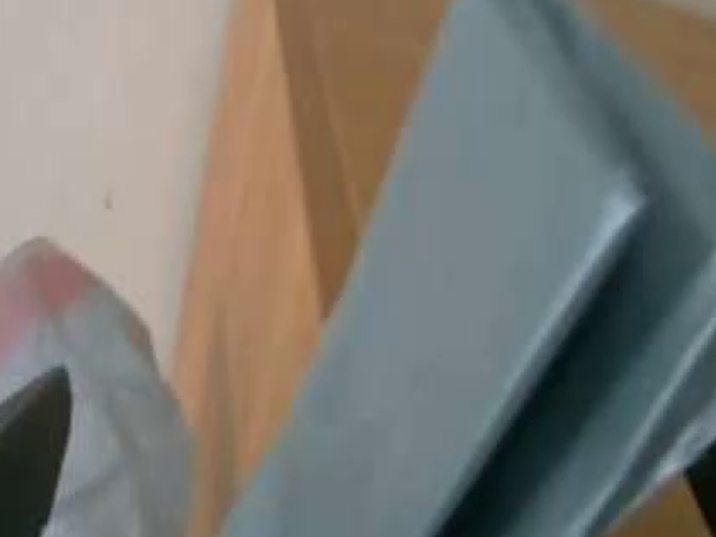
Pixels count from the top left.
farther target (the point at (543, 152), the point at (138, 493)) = the point at (138, 493)
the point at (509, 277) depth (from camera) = 9.6 centimetres
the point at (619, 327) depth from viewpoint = 9.1 centimetres
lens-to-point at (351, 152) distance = 24.2 centimetres
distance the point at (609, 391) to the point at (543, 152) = 2.1 centimetres
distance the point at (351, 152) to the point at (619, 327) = 15.7 centimetres
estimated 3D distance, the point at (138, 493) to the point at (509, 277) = 13.3 centimetres
